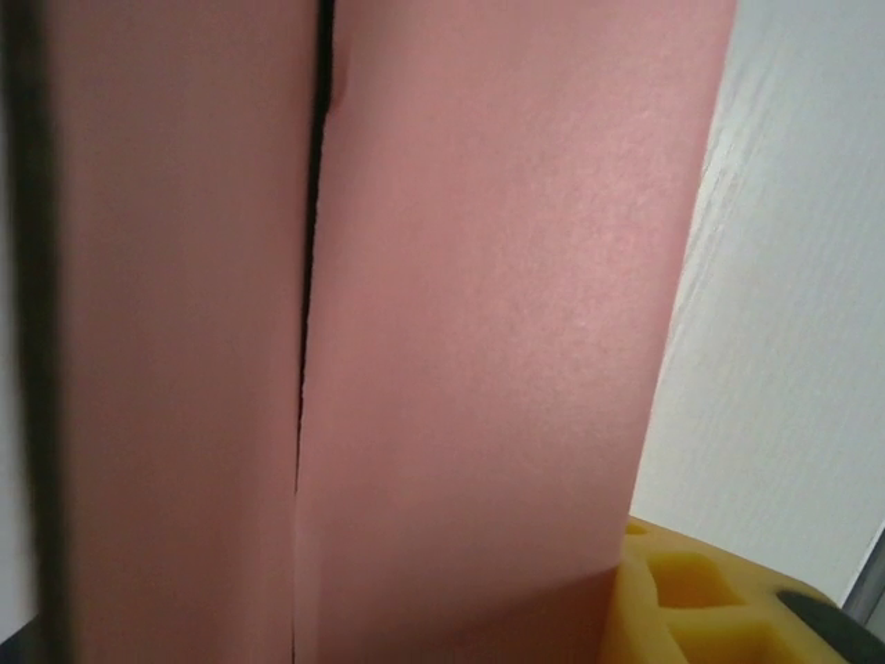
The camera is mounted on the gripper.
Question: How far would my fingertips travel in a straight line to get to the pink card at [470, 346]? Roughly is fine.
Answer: About 5cm from the pink card at [470, 346].

